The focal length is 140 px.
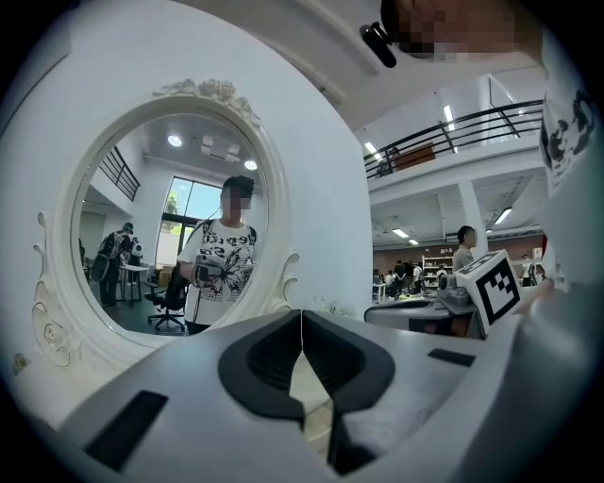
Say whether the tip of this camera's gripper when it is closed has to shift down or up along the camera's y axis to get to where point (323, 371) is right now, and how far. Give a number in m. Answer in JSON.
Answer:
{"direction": "down", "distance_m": 0.033}

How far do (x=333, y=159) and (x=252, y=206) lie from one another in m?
0.466

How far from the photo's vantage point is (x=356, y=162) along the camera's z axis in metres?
0.789

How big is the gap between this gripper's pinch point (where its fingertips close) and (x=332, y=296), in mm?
417

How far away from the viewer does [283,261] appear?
1.083 ft

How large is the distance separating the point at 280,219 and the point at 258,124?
27.2 centimetres

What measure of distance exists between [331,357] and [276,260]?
26.3cm

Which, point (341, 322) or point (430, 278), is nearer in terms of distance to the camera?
point (341, 322)

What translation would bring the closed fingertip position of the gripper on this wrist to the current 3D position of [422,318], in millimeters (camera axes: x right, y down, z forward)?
(126, 32, 9)

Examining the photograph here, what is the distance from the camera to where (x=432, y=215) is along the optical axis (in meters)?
2.702

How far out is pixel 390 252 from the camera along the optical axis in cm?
505.0

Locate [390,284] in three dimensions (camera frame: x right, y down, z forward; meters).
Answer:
(3.361, 1.631, 4.802)

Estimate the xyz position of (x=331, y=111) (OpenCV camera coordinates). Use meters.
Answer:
(0.186, -0.806, 0.694)

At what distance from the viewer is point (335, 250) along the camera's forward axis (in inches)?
20.52

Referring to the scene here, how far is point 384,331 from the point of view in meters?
0.066

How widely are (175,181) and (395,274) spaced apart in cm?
607.7

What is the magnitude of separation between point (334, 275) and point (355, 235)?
0.250m

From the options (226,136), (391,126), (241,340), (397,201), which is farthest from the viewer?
(391,126)

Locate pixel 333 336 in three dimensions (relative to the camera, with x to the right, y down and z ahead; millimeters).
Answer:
(18, 53, 71)

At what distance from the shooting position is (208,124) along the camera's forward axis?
0.910 ft

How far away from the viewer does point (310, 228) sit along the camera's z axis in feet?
1.437

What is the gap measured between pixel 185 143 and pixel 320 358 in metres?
0.473

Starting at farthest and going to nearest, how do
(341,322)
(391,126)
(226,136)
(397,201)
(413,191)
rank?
(391,126) → (397,201) → (413,191) → (226,136) → (341,322)

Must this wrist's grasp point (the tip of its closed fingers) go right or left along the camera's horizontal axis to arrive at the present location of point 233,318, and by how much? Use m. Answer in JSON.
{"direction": "left", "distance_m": 0.148}

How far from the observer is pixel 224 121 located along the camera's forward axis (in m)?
0.291

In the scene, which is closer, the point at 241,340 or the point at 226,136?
the point at 241,340

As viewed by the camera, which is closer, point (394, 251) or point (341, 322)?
point (341, 322)
